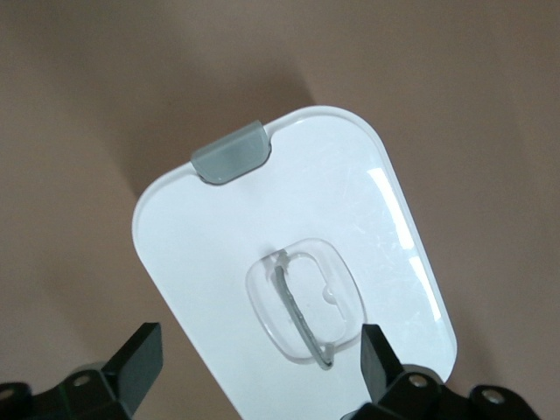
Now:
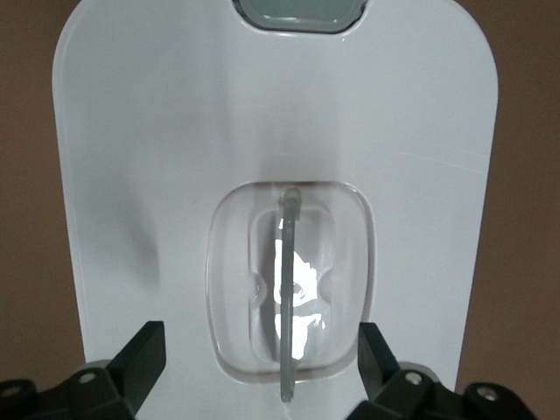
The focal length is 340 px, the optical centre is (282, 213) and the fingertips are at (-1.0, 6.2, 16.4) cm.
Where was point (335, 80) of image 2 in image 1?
[275, 188]
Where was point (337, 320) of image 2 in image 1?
[346, 310]
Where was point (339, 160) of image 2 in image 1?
[299, 227]
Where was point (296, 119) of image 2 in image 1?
[263, 218]
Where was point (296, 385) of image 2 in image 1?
[335, 356]
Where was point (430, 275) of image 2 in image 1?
[391, 263]
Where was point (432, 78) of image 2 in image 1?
[331, 158]
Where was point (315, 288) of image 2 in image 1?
[322, 299]
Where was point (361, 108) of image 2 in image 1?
[297, 195]
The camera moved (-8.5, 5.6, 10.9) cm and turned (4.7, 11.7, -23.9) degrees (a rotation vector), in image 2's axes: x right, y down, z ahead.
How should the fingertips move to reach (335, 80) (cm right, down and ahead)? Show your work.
Match in image 1: (275, 188)
Lens distortion: small
Without the rotation = (275, 188) rotated by (-4.7, -11.7, 23.9) degrees = (212, 200)
Parallax in x = 212 - 335 = -123 px
Pixels from centre = 212 - 282 = -70 px
Depth = (focal length · move right - pixels from centre · move ahead) / parallax = (340 · (-8.5) - (-70) · 10.9) / (-123) = (-2890 - (-763)) / (-123) = -2127 / (-123) = 17.3 cm
Right of the camera = (x - centre x) · depth / focal length = (335 - 282) · 17.3 / 340 = 2.7 cm
Down from the camera = (y - centre y) · depth / focal length = (80 - 213) · 17.3 / 340 = -6.8 cm
From the fingertips = (right, down, depth) - fingertips = (2.7, -6.8, 17.3) - (-1.0, 6.2, 16.4) = (3.7, -13.0, 0.9) cm
Between the fingers? no
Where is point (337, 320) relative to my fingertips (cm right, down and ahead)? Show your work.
Match in image 1: (346, 310)
Lens distortion: small
Without the rotation = (346, 310) rotated by (-4.7, -11.7, 23.9) degrees = (227, 343)
Parallax in x = 227 - 337 = -110 px
Pixels from centre = 227 - 282 = -55 px
Depth = (focal length · move right - pixels from centre · move ahead) / parallax = (340 · (-8.5) - (-55) · 10.9) / (-110) = (-2890 - (-599.5)) / (-110) = -2290.5 / (-110) = 20.8 cm
Right of the camera = (x - centre x) · depth / focal length = (337 - 282) · 20.8 / 340 = 3.4 cm
Down from the camera = (y - centre y) · depth / focal length = (320 - 213) · 20.8 / 340 = 6.5 cm
From the fingertips = (right, down, depth) - fingertips = (3.4, 6.5, 20.8) - (-1.0, 6.2, 16.4) = (4.4, 0.3, 4.4) cm
Between the fingers? no
